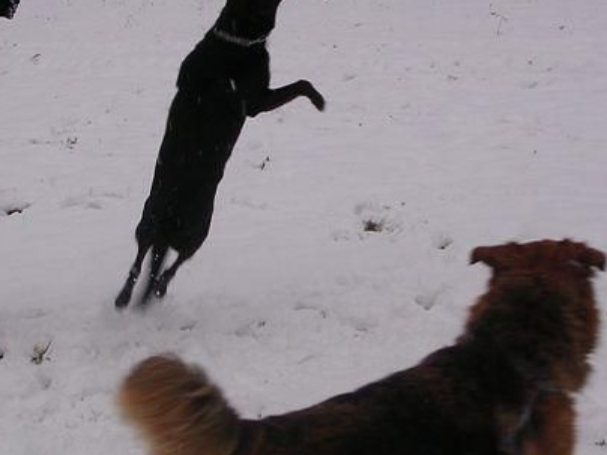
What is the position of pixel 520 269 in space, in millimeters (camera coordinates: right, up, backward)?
(726, -141, -2749)

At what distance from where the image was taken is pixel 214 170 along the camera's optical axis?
14.3 feet

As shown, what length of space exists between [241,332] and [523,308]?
2.01 metres

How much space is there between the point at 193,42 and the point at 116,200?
5.67 m

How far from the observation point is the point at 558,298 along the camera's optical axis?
8.72 feet

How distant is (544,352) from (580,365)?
6.6 inches

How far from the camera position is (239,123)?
4.44 meters

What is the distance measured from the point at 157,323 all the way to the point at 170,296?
0.36m

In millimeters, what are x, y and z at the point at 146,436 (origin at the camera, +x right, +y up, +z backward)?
(-411, -546, -2083)

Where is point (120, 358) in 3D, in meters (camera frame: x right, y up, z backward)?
(-0.93, -0.66, -4.02)

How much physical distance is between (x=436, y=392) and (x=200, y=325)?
2229mm

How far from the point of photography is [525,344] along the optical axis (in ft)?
8.40

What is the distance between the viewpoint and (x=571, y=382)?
8.52 feet

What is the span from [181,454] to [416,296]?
257 cm

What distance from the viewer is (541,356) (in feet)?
8.39

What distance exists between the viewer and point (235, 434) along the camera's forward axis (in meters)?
2.11

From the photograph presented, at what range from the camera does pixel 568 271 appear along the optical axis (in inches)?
108

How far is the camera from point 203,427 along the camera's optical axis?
6.80ft
